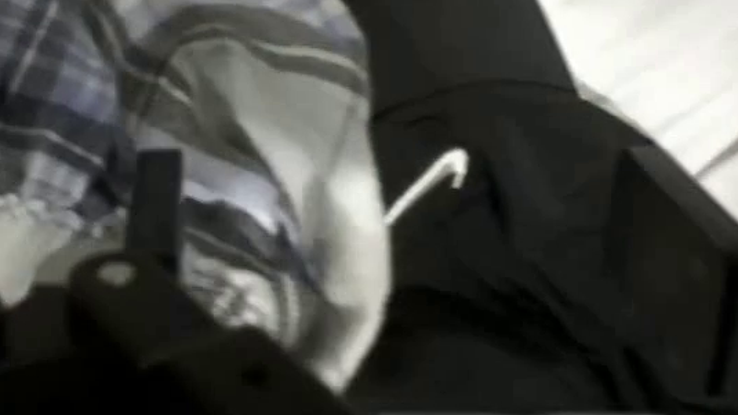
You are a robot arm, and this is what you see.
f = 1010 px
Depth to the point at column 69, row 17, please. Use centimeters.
21.9 cm
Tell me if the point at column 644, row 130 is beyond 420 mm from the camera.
Nope
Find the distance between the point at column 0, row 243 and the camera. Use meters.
0.220 m
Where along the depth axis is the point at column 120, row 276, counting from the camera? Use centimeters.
11.5 cm
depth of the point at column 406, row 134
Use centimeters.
27.3 cm
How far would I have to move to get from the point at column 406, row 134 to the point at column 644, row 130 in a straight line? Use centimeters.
9.6 cm
